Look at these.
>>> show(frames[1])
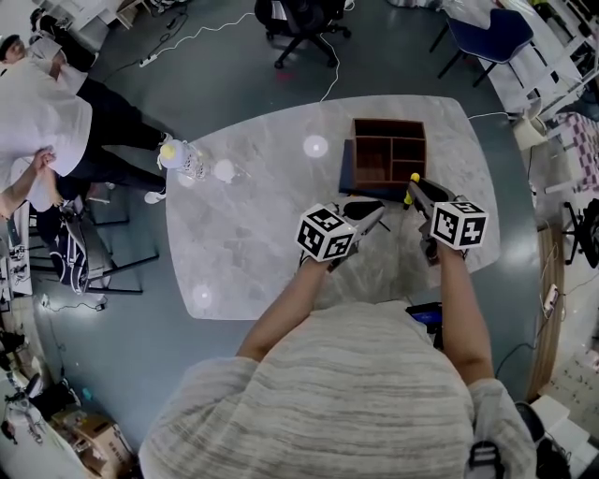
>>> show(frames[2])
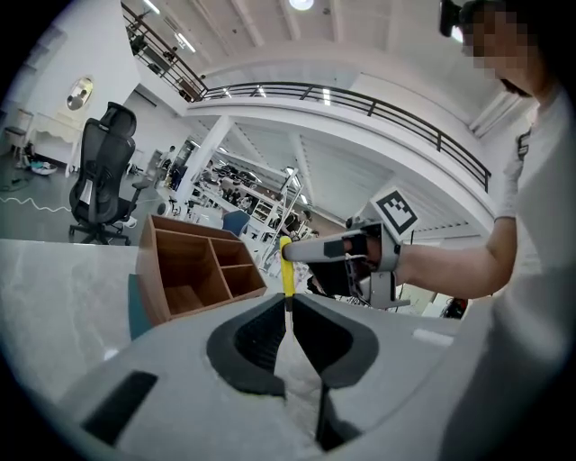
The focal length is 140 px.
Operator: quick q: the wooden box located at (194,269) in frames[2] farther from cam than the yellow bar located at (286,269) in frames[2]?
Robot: yep
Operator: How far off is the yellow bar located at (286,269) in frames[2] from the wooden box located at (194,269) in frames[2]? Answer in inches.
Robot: ~7.1 in
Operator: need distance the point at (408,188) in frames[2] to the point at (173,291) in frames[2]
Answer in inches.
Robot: ~126.9 in
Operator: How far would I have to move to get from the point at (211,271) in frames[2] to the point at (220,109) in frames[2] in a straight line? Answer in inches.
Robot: ~150.6 in
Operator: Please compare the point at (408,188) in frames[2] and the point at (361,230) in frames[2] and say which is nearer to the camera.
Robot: the point at (361,230) in frames[2]
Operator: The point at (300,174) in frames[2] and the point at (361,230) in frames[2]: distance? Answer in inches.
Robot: ~159.0 in
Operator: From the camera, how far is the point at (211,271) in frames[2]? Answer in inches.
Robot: ~8.1 in
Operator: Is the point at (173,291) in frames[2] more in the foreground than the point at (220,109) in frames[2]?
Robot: yep
